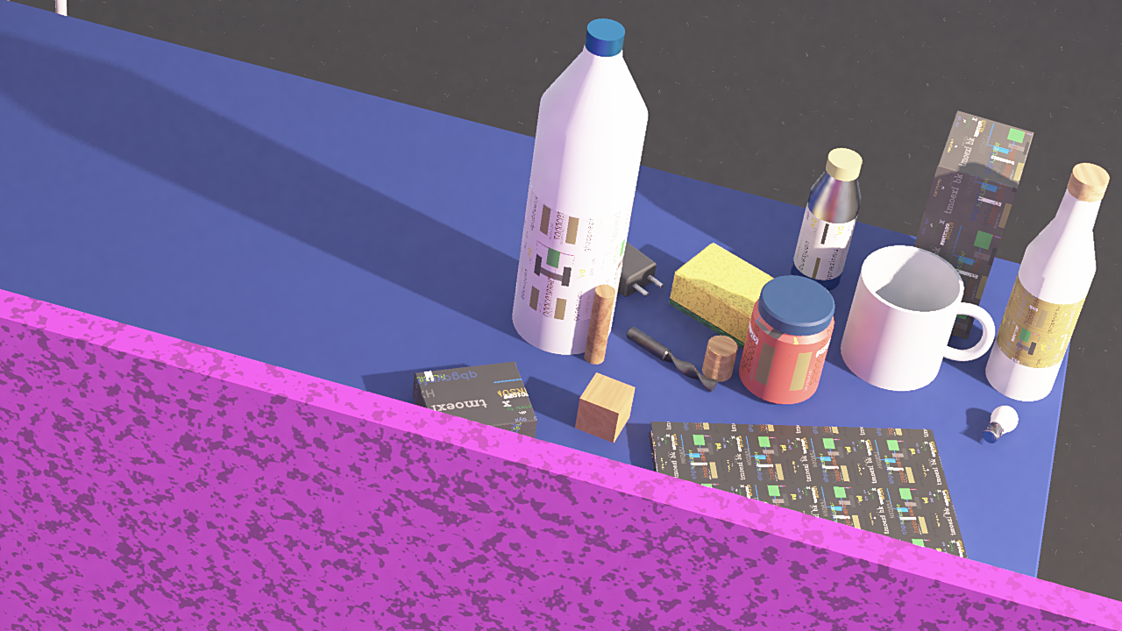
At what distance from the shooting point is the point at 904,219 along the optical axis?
10.347ft

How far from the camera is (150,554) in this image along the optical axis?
123.7 centimetres

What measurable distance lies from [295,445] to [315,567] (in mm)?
95

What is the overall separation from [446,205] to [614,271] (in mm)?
238

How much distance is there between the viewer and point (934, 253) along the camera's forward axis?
6.152 feet

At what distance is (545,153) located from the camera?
1.73m

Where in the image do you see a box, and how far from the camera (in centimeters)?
(479,396), 176.0 centimeters

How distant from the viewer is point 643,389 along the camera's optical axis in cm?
182.8

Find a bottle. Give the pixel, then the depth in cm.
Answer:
(579, 193), 172.9 cm

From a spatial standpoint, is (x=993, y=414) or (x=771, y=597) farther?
(x=993, y=414)

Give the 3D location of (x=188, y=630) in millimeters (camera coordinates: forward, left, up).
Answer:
(1274, 223, -188)

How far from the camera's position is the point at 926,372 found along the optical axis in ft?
6.09

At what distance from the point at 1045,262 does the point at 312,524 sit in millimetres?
824

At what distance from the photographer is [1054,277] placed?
1.78 metres

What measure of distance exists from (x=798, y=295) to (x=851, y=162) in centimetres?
15.1

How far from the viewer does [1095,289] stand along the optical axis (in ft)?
10.11

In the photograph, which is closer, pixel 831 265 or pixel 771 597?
pixel 771 597

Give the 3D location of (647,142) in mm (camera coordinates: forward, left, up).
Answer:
(3222, -131, 262)

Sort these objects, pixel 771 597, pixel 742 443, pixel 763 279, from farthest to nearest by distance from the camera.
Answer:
pixel 763 279 > pixel 742 443 > pixel 771 597
